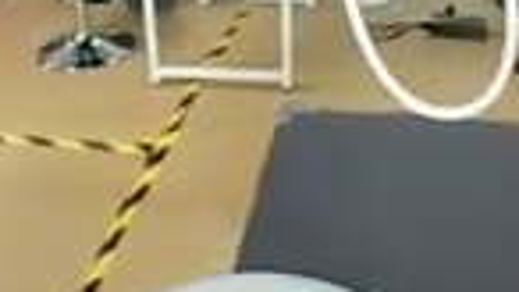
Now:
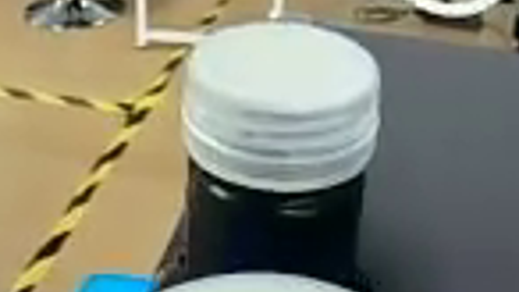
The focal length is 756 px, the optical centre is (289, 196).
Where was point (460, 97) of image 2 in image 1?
[460, 179]
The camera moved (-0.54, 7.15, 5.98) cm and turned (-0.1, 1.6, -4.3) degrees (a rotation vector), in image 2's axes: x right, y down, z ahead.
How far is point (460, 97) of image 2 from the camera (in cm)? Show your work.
In image 1: (460, 179)
Lens distortion: small
Corrected for the turn = (460, 179) rotated by (0.1, -1.6, 4.3) degrees = (439, 190)
Shift in y = 190 - 97 = 93 px
Pixels from centre = 190 - 196 = -6 px
Depth = (focal length × move down - pixels from centre × move ahead) / shift = (756 × 7.15 - (-6) × 5.98) / 93 = (5405.4 - (-35.88)) / 93 = 5441.28 / 93 = 58.5 cm
